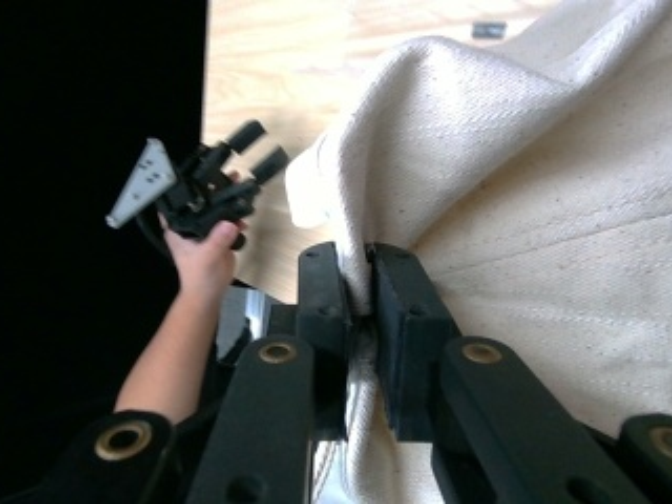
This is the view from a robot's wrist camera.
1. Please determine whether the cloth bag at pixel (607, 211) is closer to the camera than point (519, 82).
Nope.
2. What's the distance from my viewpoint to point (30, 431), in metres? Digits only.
1.124
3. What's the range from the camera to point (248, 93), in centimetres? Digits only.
56.7
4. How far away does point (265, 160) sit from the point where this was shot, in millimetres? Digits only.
447
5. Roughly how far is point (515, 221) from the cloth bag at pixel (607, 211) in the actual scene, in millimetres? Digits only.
24
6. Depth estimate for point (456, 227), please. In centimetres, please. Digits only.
14.3
